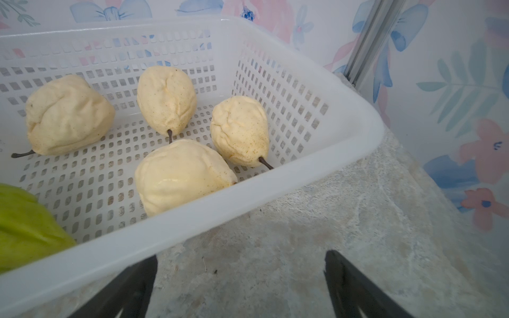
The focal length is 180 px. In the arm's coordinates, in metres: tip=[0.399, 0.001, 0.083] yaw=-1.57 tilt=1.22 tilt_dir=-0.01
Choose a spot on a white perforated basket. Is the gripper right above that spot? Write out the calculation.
White perforated basket: pixel (253, 74)
Where the gripper would land: (240, 288)
Gap right in the image ≈ 0.010 m
Gap up in the image ≈ 0.210 m
Image right, in the arm's axes = (cos(yaw), sin(yaw)) = (cos(-1.57), sin(-1.57)) = (0.001, -1.000)
Image up, in the arm's axes = (-sin(yaw), cos(yaw)) = (1.000, 0.001)
Move = gap right · image right + gap up · image up = 0.010 · (0.001, -1.000) + 0.210 · (1.000, 0.001) = (0.210, -0.010) m
Target = tip + move = (0.399, 0.001) + (0.210, -0.010) = (0.609, -0.009) m
Distance to move = √(0.210² + (-0.010)²) = 0.210 m
Lined up (within 0.02 m)? 0.210 ≥ 0.02, so no
